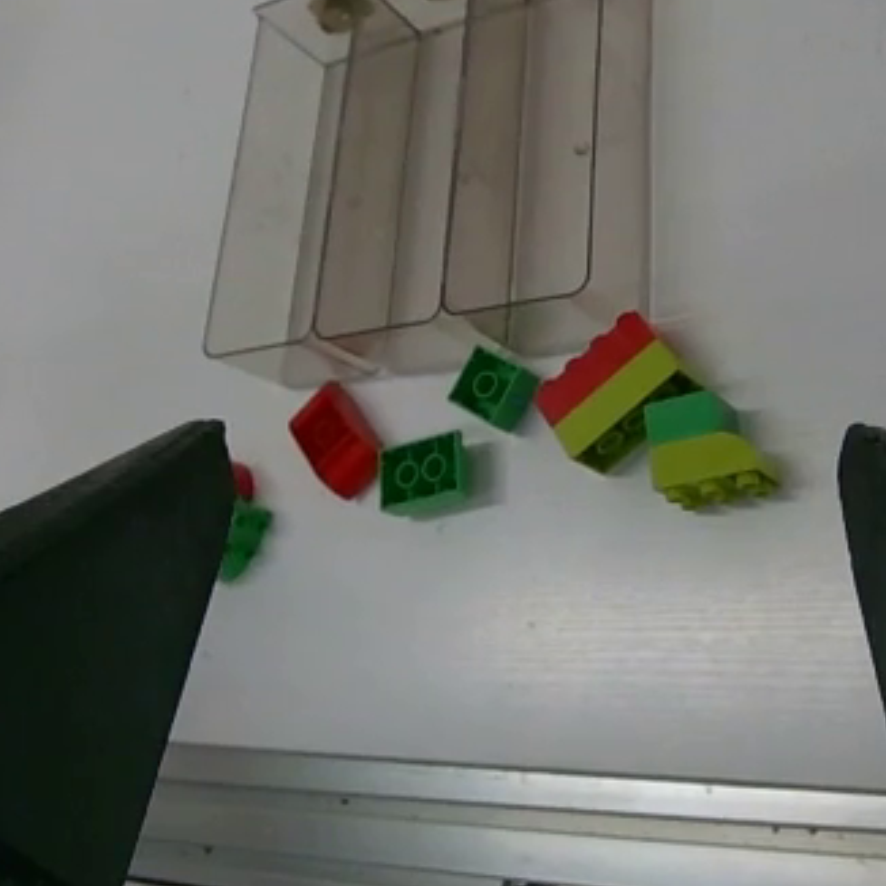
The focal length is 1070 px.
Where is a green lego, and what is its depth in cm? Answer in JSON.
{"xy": [425, 476], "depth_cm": 51.7}
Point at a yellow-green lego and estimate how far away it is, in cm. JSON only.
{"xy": [716, 468], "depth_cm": 43.7}
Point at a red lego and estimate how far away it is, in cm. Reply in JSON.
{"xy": [335, 436], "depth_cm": 55.5}
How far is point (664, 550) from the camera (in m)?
0.469
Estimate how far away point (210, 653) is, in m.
0.566
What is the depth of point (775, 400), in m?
0.468
